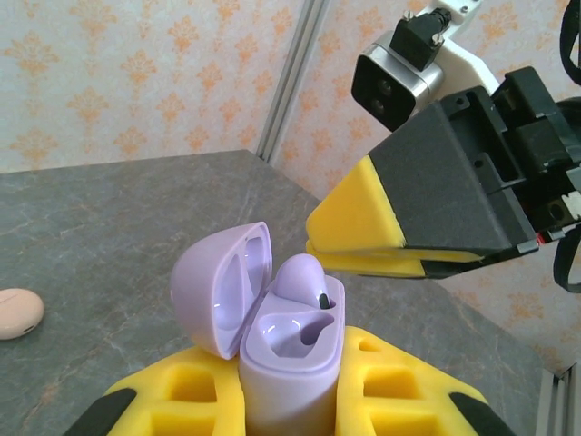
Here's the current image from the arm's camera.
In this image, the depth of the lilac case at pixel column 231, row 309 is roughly 8 centimetres.
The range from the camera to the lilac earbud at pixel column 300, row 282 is 9 centimetres.
